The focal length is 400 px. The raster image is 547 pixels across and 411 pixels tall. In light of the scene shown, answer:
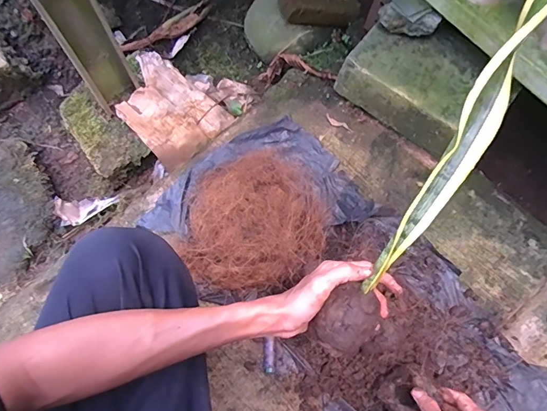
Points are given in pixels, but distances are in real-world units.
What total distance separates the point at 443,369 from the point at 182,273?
415 millimetres

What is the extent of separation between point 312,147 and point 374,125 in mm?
125

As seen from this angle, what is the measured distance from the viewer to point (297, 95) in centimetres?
76.5

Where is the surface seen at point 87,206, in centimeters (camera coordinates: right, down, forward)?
(-34.6, 0.3, 72.4)

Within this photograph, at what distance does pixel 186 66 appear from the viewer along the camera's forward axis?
0.868 meters

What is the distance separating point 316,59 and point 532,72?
361 mm

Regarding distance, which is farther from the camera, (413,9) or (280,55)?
(280,55)

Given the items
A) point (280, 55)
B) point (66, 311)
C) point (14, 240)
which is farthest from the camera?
point (280, 55)

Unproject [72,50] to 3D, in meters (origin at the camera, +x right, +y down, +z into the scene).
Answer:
(-0.308, -0.235, 0.608)

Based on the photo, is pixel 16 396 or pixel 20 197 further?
pixel 20 197

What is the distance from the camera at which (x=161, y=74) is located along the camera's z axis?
0.741 meters

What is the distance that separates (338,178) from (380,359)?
0.298 meters

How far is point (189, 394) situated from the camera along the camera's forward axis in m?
0.418

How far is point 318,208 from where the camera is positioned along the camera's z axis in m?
0.648

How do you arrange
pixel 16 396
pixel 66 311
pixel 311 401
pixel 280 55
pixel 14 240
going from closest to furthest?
pixel 16 396
pixel 66 311
pixel 311 401
pixel 14 240
pixel 280 55

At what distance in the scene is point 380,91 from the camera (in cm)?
69.6

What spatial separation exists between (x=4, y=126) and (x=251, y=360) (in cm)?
67.4

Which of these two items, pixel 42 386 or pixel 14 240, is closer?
pixel 42 386

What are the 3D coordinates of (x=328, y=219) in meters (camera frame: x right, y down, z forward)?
(0.088, 0.024, 0.651)

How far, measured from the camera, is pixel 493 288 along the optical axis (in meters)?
0.645

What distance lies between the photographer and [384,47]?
2.349 feet

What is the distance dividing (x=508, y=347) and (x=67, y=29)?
0.808m

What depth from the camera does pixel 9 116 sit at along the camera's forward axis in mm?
798
